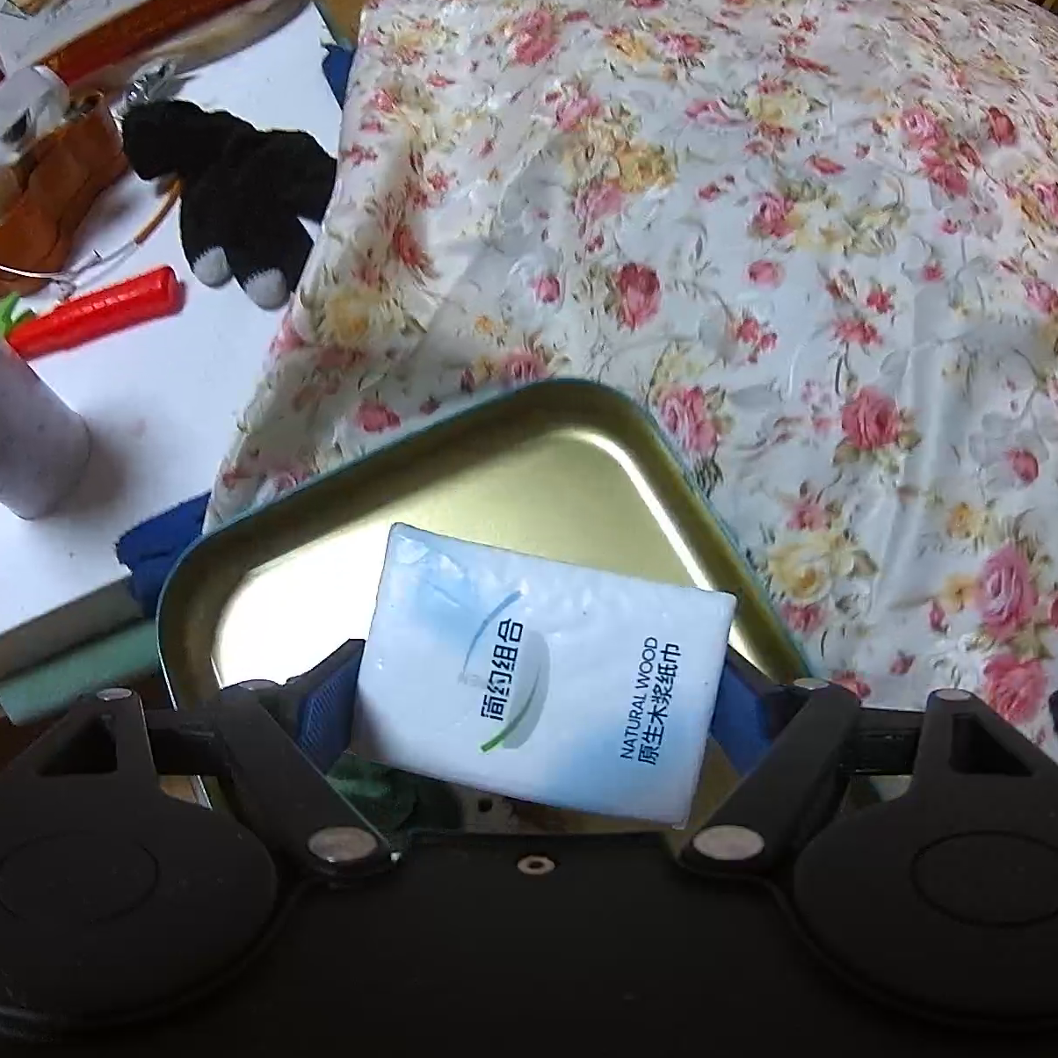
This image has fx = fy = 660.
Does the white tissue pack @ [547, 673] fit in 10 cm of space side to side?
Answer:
Yes
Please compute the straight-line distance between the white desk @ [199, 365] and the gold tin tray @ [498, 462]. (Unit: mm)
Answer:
About 162 mm apart.
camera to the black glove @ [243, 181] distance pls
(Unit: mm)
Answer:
307 mm.
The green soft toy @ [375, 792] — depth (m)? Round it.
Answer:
Approximately 0.16 m.
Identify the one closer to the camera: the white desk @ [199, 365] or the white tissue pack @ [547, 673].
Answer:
The closer one is the white tissue pack.
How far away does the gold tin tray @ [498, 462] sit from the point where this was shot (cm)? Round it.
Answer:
Roughly 26 cm.
